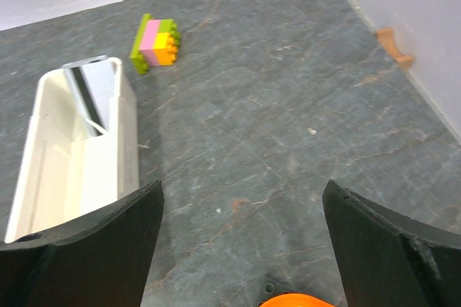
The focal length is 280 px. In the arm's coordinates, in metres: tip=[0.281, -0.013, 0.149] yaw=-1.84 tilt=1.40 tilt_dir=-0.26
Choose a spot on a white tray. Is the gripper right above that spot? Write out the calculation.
White tray: pixel (78, 174)
Going straight down, the gripper lands at: (257, 242)
Gap right in the image: about -0.209 m
Gap up in the image: about 0.081 m
Image right, in the arm's axes = (cos(yaw), sin(yaw)) = (cos(-1.84), sin(-1.84)) = (-0.266, -0.964)
Image up, in the arm's axes = (-sin(yaw), cos(yaw)) = (0.964, -0.266)
Move = gap right * image right + gap up * image up = -0.209 * (-0.266, -0.964) + 0.081 * (0.964, -0.266) = (0.134, 0.180) m
Target = tip + move = (0.281, -0.013) + (0.134, 0.180) = (0.415, 0.167) m
Distance to move = sqrt(0.134^2 + 0.180^2) = 0.224 m
Lined up (within 0.02 m)? 0.224 >= 0.02, so no
